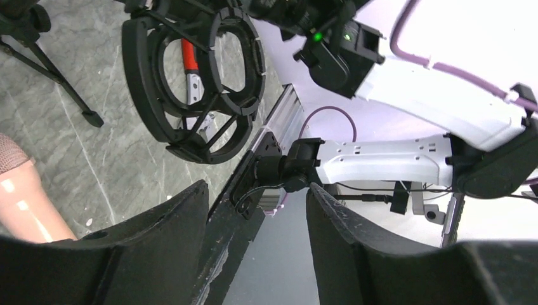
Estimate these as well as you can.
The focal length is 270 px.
| the microphone at <30, 218> horizontal offset from tool tip | left 193 millimetres |
| gripper advance to level with the microphone at <30, 218> | 18 millimetres |
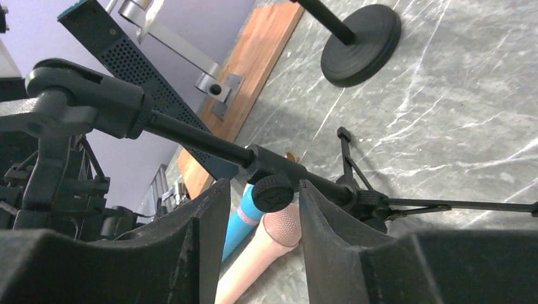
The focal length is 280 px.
| the stand at <363, 40> horizontal offset from tool tip | right 110 millimetres |
| gripper advance to level with the stand at <363, 40> | 226 millimetres |
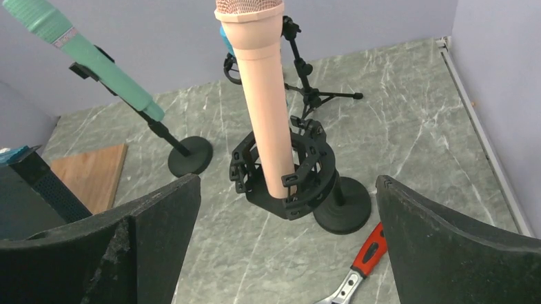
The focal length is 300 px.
| the microphone at <29, 8> horizontal offset from tool tip | left 326 millimetres |
| gripper advance to level with the microphone at <29, 8> | 278 millimetres |
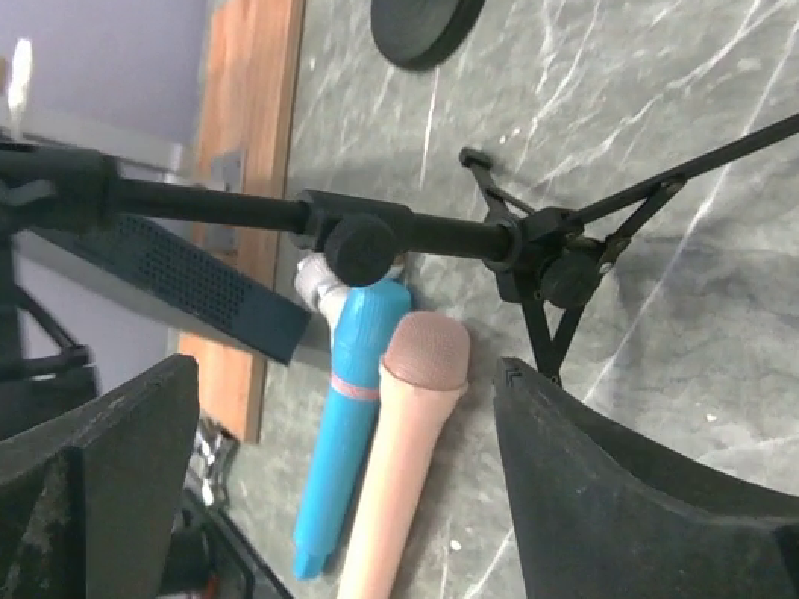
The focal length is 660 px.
| the mic at <425, 358> horizontal offset from tool tip | right 35 millimetres |
| gripper advance to level with the mic at <425, 358> | 109 millimetres |
